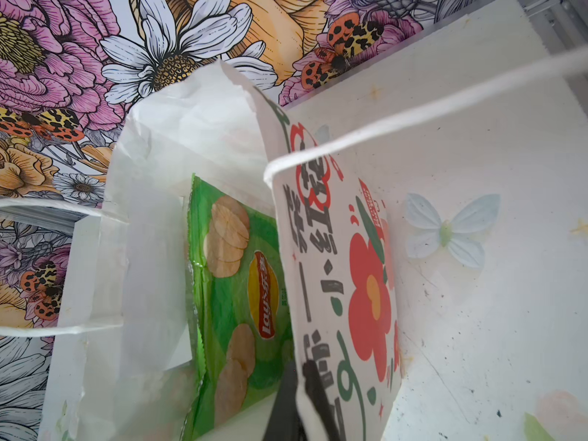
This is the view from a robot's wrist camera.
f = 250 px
farther target (the surface at (x=438, y=50), the surface at (x=448, y=245))	surface at (x=438, y=50)
the surface at (x=61, y=213) z distance from camera (mm)	762
how much farther the surface at (x=61, y=246) is than the surface at (x=18, y=408) (mm)	176
